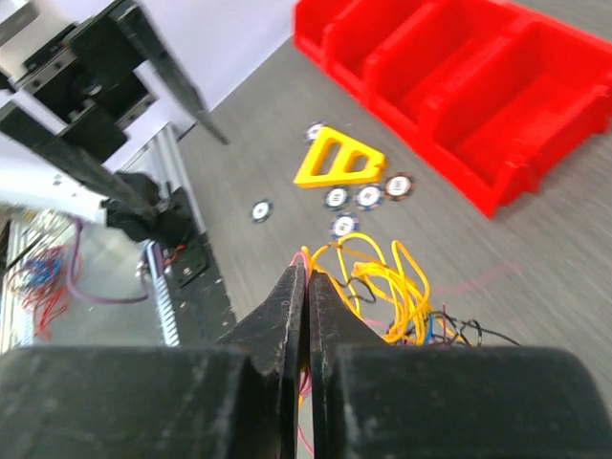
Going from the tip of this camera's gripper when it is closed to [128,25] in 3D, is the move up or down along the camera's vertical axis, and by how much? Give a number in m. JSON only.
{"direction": "up", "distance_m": 0.167}

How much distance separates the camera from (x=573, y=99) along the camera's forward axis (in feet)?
1.44

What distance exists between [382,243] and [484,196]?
133 millimetres

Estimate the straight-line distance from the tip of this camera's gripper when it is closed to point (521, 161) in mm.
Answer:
304

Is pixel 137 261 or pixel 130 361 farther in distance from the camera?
pixel 137 261

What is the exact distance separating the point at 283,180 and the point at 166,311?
0.913 ft

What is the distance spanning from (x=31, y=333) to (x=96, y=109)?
0.70 meters

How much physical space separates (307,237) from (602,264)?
0.34 meters

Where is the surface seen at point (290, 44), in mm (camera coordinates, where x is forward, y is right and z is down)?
(778, -29, -349)

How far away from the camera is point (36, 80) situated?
301mm

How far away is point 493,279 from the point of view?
0.41m

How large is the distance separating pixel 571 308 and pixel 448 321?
11.0 cm

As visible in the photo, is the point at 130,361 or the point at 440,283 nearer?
the point at 130,361

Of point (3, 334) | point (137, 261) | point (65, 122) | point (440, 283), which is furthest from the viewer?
point (3, 334)

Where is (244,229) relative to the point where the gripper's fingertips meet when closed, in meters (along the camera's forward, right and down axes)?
(0.494, -0.095, -0.018)

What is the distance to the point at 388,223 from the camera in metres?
0.51

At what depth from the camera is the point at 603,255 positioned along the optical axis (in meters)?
0.37

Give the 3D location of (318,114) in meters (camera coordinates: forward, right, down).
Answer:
(0.656, 0.021, -0.183)

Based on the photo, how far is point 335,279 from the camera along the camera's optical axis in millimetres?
509

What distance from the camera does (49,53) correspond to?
305mm

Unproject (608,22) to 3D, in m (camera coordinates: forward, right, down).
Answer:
(0.454, 0.341, -0.234)

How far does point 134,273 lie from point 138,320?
100 millimetres

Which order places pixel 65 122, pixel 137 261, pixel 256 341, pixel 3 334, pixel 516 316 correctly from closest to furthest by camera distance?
1. pixel 256 341
2. pixel 65 122
3. pixel 516 316
4. pixel 137 261
5. pixel 3 334

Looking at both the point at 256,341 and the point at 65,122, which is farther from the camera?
the point at 65,122

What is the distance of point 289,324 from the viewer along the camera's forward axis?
0.304 feet

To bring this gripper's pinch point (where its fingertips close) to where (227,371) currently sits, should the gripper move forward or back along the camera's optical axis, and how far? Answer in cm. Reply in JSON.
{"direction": "back", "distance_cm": 11.4}

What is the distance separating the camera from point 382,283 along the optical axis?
477 mm
